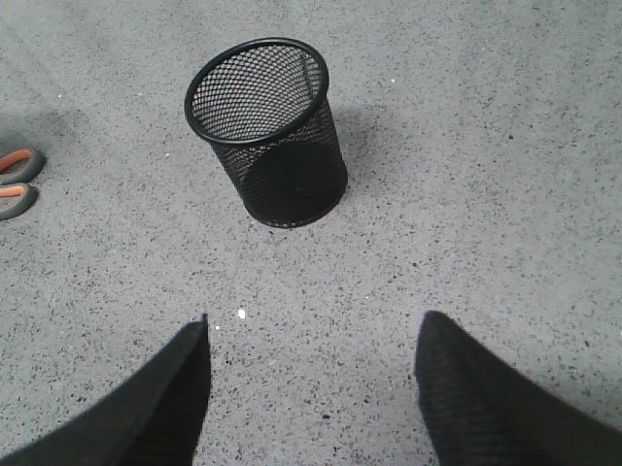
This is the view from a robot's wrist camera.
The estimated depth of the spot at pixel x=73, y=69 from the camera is 51cm.
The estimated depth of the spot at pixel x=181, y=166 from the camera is 40cm.
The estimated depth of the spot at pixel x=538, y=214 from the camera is 30cm.
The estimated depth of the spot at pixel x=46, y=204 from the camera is 41cm.
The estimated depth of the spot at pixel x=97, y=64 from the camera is 50cm.
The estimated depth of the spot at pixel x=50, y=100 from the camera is 49cm.
